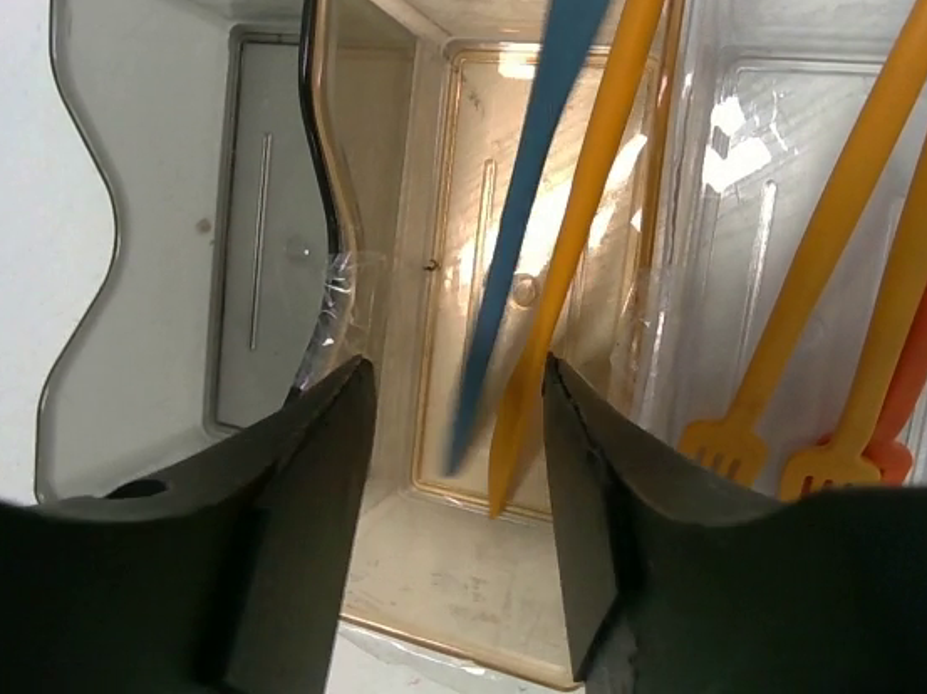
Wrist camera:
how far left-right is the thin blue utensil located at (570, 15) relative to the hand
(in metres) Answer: 0.023 m to the right
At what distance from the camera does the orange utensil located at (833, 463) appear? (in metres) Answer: 0.169 m
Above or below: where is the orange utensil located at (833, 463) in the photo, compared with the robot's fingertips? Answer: below
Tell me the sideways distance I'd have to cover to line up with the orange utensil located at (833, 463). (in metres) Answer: 0.096 m to the right
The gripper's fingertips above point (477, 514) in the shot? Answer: yes
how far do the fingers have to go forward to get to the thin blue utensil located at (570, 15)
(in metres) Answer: 0.049 m
